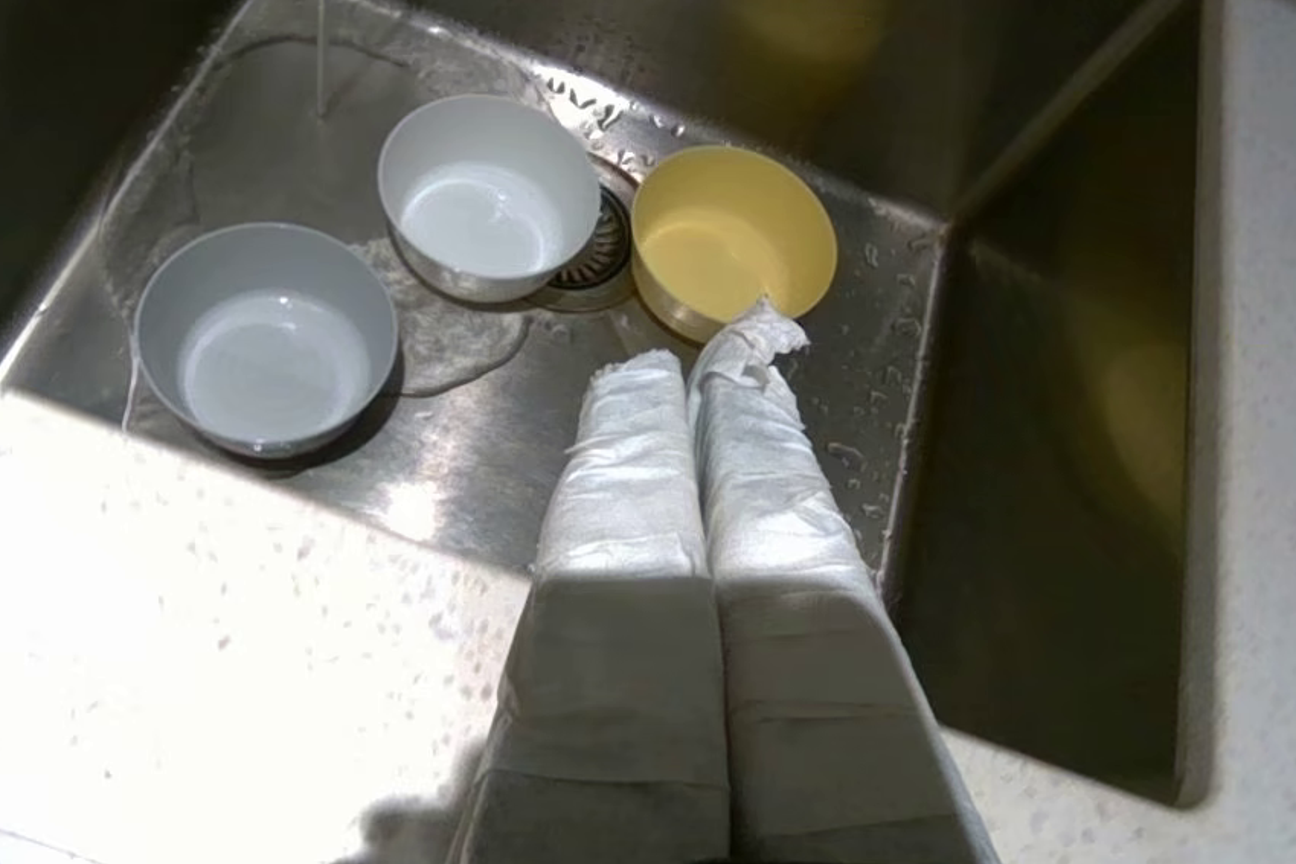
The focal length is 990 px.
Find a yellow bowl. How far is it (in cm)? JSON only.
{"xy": [731, 221], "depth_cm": 58.4}
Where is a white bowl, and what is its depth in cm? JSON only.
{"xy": [487, 180], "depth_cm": 57.1}
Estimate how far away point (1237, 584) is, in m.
0.311
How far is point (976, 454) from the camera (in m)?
0.504
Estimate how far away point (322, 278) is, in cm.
51.4
